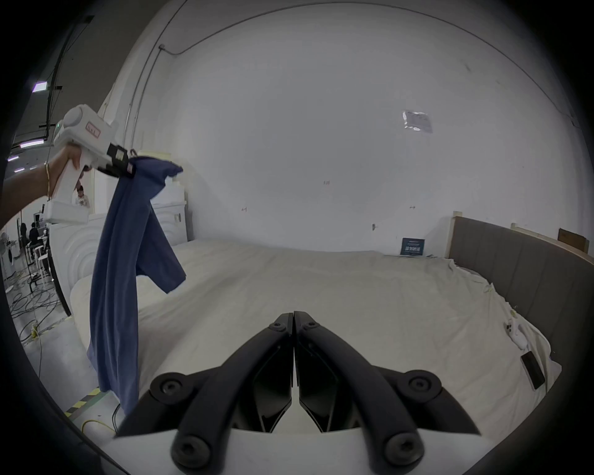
Query: How far from the camera would you say the spot at (x=245, y=323) is? In inches, please. Round it. Format: JSON
Result: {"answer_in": 18}
Query: How far back from the spot at (x=350, y=185) is the spot at (x=164, y=139) along the optical axis? In inches, please. Round it. Format: JSON
Result: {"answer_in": 14}
Query: For this image, is the spot at (x=362, y=166) less than 100 in away from the camera? Format: JSON
Result: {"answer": true}
